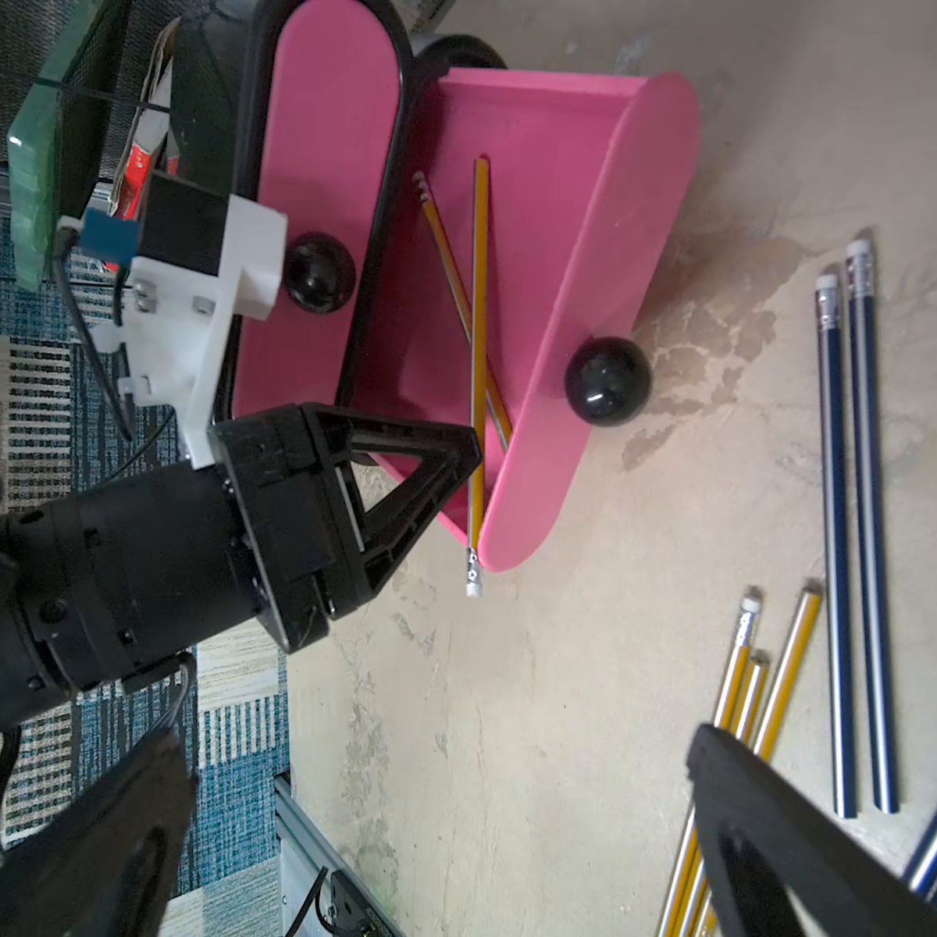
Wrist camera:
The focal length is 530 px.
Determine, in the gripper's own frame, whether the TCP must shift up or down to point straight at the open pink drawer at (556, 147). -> It's up.
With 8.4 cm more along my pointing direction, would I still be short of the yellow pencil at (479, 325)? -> yes
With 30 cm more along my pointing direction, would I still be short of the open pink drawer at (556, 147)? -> no
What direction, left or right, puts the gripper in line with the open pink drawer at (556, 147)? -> Right for the open pink drawer at (556, 147).
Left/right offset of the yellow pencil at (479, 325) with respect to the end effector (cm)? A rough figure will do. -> 2 cm to the right, more or less.
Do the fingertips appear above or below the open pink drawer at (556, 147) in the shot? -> In the shot, the fingertips are below the open pink drawer at (556, 147).
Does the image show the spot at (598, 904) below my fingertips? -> Yes.
